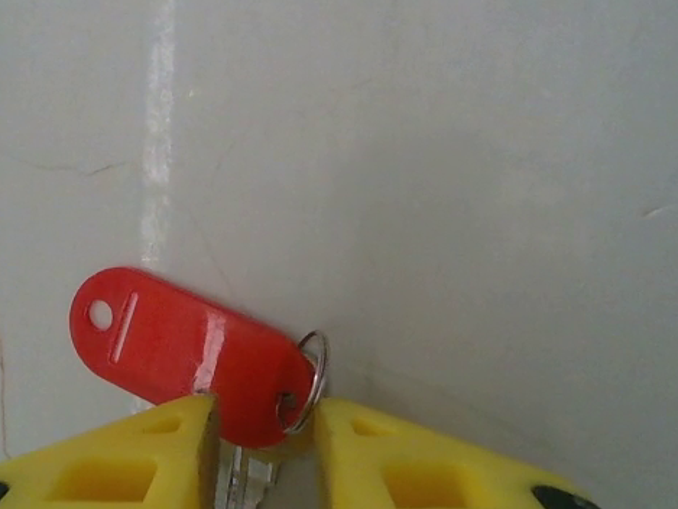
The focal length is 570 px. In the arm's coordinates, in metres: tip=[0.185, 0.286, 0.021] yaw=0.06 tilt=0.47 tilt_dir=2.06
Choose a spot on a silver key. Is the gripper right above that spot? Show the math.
Silver key: pixel (239, 496)
Where the gripper would land: (271, 413)
Error right in the image ≈ -0.007 m
Error up in the image ≈ -0.017 m
Image right, in the arm's axes = (cos(yaw), sin(yaw)) = (cos(0.06), sin(0.06)) = (0.998, 0.060)
Image up, in the arm's axes = (-sin(yaw), cos(yaw)) = (-0.060, 0.998)
Move = error right × image right + error up × image up = -0.007 × (0.998, 0.060) + (-0.017) × (-0.060, 0.998) = (-0.006, -0.017) m
New position = tip + move = (0.185, 0.286) + (-0.006, -0.017) = (0.179, 0.269) m
Length of the move = √((-0.006)² + (-0.017)²) = 0.018 m
Lined up (within 0.02 m)? 0.018 < 0.02, so yes
